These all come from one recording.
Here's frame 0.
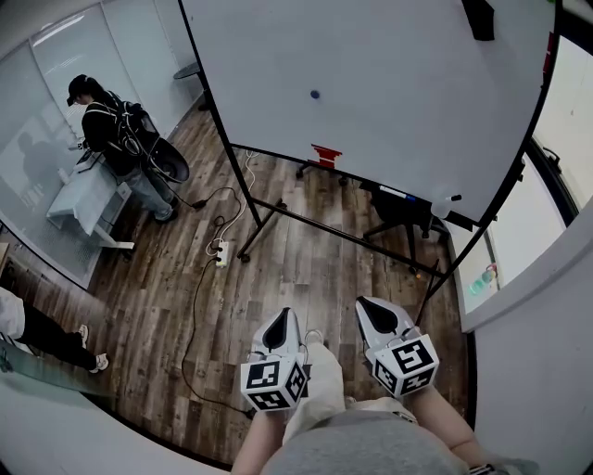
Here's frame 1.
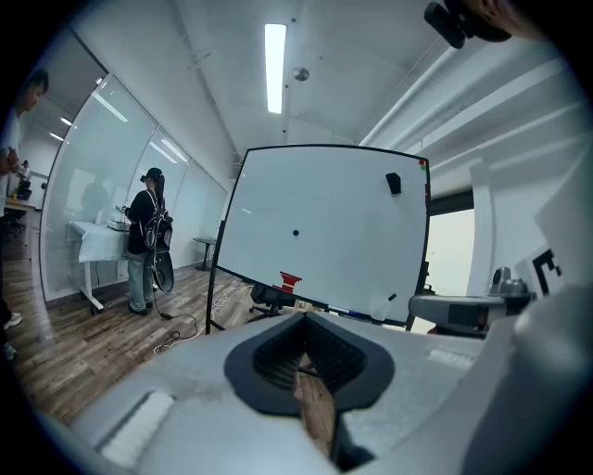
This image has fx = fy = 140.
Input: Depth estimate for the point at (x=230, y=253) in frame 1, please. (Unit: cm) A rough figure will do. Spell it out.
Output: Eighty-five centimetres
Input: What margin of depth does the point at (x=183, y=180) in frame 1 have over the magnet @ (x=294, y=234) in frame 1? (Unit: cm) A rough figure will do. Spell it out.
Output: One hundred forty-one centimetres
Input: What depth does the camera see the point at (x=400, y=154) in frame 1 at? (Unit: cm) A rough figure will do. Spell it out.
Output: Sixty-one centimetres
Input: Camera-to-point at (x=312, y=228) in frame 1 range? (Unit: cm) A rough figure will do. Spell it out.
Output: Seventy-one centimetres
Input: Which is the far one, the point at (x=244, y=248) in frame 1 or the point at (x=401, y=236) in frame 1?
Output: The point at (x=244, y=248) in frame 1
